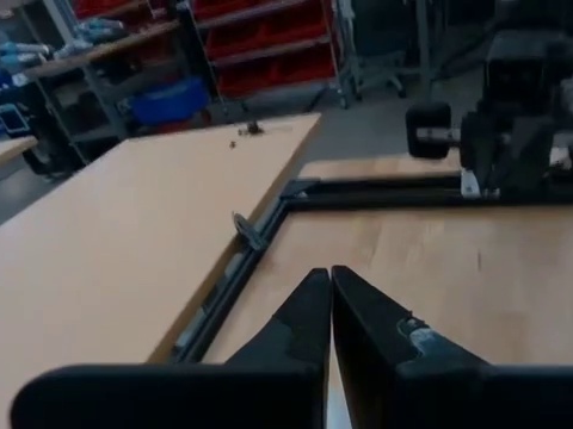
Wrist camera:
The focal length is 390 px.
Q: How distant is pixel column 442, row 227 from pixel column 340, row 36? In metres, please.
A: roughly 2.79 m
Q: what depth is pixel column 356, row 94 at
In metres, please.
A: I'd estimate 3.06 m.
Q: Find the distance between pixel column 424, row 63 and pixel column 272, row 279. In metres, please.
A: Around 2.65 m, point to point.
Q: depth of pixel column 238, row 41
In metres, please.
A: Pixel column 238, row 41 sits about 3.12 m away.
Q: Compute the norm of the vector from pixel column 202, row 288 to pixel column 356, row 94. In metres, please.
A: Around 2.81 m, point to point.
